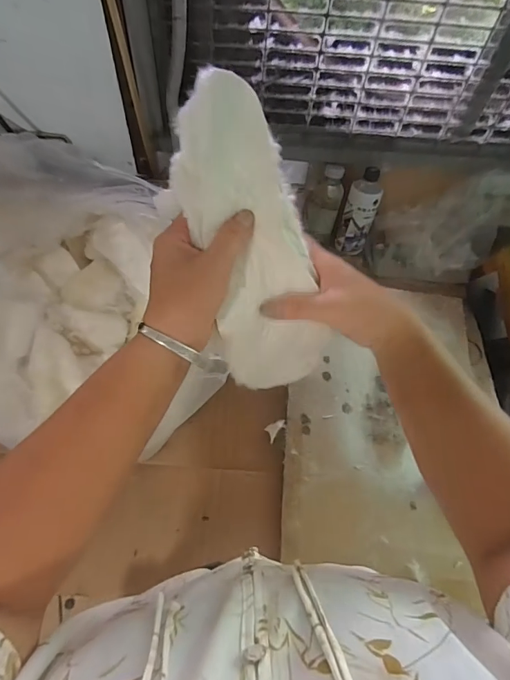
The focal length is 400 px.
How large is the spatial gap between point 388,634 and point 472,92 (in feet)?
2.71

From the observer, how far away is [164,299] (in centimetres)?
28.9

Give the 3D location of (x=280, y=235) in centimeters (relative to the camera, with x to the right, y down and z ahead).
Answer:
(2.1, -8.4, 32.5)

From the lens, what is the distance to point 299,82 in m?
0.70

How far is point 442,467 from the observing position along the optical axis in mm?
340

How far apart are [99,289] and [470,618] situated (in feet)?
2.11

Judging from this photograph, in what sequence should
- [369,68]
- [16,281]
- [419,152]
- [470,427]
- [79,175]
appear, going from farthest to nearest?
1. [419,152]
2. [369,68]
3. [16,281]
4. [79,175]
5. [470,427]

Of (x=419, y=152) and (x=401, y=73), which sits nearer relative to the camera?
(x=401, y=73)

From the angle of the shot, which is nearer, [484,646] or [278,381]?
[484,646]

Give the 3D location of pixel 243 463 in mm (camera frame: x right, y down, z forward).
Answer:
(-19, 203, 666)

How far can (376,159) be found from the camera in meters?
0.81

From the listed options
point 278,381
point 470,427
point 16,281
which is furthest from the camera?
point 16,281

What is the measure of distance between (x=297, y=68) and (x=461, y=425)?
2.094 feet

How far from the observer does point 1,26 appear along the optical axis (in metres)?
0.65

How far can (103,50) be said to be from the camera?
68.4cm

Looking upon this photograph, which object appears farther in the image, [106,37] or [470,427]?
[106,37]

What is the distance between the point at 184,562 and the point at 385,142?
82.0cm

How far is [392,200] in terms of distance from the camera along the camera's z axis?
2.823 feet

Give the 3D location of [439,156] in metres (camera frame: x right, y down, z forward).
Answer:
(0.364, -0.363, 0.800)

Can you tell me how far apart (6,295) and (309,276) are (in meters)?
0.45

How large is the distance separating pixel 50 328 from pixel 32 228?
0.468 ft

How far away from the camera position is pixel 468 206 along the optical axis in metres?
0.84

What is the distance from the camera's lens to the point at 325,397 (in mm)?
703
